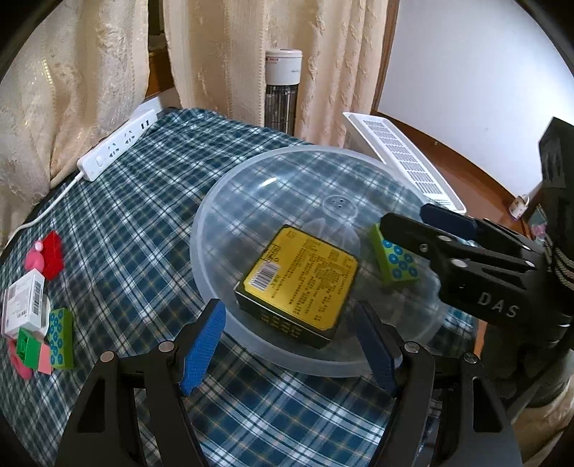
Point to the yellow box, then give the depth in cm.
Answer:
(301, 277), 13.7 cm

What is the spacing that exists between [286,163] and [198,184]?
10.5 cm

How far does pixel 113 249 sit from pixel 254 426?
212mm

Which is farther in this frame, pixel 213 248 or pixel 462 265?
pixel 213 248

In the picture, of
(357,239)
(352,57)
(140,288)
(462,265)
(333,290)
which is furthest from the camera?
(352,57)

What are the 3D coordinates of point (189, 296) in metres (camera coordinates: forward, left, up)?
(0.161, 0.078, -0.043)

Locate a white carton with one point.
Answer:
[23, 305]

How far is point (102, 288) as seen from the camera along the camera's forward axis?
15.4 centimetres

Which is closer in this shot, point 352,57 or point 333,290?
point 333,290

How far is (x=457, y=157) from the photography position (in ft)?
5.72

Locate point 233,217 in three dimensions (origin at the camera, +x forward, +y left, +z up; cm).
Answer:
(21.0, 5.3, 2.5)

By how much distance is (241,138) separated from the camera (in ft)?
0.98

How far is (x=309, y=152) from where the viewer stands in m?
0.23

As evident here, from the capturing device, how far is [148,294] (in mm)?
159

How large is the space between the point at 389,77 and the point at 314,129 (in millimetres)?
1574

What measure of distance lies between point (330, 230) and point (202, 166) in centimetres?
17.7

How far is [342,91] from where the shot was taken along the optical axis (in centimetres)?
90.1

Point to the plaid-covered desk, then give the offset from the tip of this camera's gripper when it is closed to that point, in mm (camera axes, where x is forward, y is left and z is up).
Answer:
(144, 201), offset (90, 172, 85)

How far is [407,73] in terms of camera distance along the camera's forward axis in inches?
58.03

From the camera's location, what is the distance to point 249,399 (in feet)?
0.40
